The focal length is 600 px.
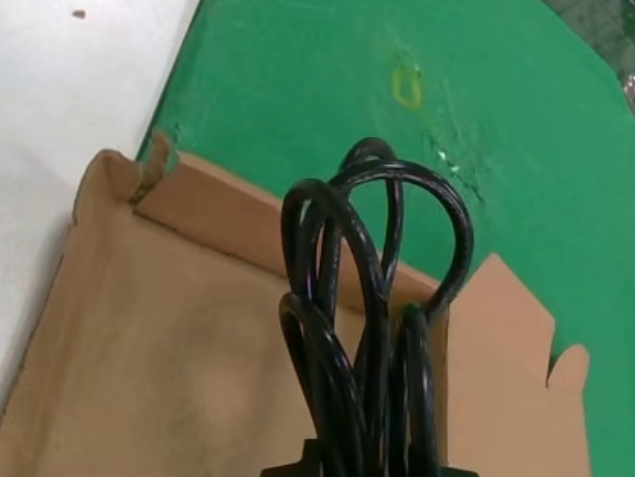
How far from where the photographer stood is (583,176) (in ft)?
2.097

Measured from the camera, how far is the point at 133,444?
0.858 ft

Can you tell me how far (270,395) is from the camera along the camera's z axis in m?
0.312

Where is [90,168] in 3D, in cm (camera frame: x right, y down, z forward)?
(-9.3, -2.9, 24.7)

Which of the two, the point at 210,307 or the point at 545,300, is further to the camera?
the point at 545,300

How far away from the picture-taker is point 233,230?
1.003 feet

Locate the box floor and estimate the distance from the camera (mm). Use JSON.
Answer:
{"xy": [139, 409], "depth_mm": 268}

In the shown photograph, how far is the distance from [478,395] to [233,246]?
170mm

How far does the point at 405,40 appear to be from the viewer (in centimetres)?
51.8

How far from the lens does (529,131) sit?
596 millimetres

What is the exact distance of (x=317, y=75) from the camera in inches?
16.91

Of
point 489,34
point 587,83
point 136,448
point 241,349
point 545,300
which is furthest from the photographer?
point 587,83

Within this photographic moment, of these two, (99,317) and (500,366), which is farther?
(500,366)

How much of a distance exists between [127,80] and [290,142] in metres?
0.106

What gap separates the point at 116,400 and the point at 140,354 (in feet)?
0.076

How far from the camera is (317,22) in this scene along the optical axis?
0.451 meters

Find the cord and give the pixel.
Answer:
[363, 336]

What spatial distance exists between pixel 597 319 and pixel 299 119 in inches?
13.83

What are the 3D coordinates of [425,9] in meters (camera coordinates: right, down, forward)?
(0.101, -0.213, 0.556)
